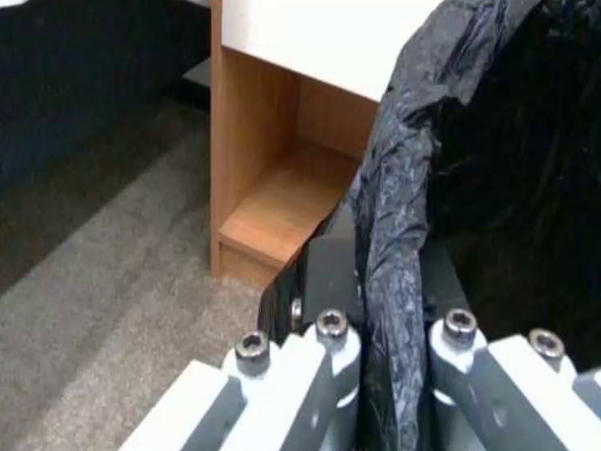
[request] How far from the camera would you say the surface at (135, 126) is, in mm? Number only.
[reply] 901
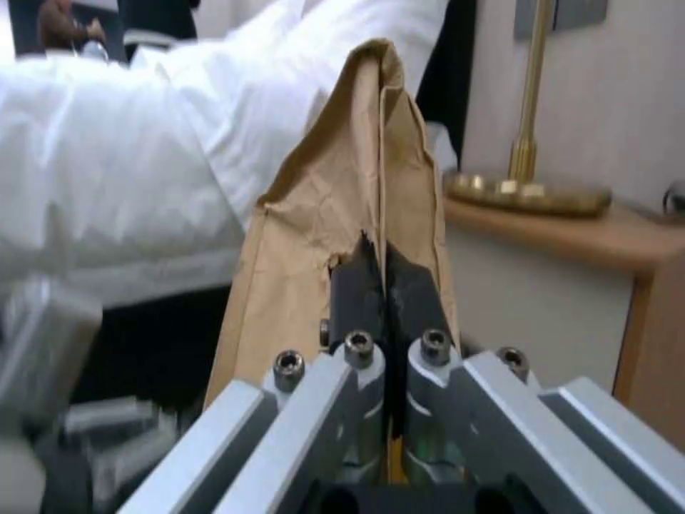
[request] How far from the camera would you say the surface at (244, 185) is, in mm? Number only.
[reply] 459
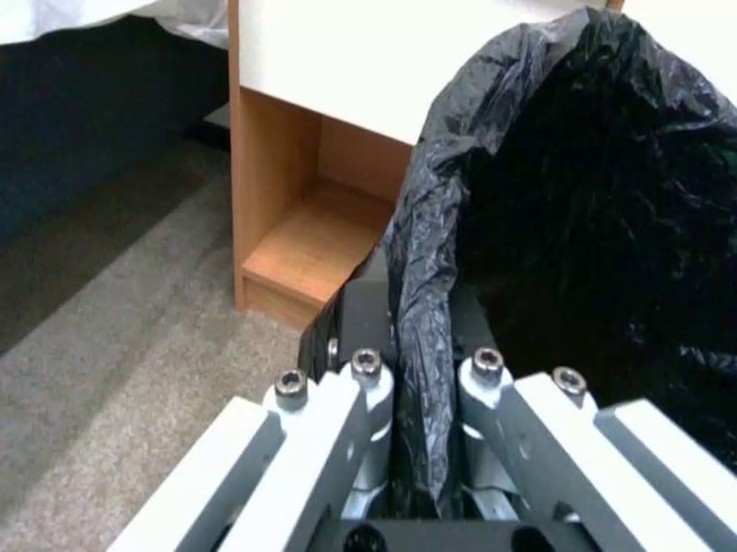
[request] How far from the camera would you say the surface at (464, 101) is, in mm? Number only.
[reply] 123
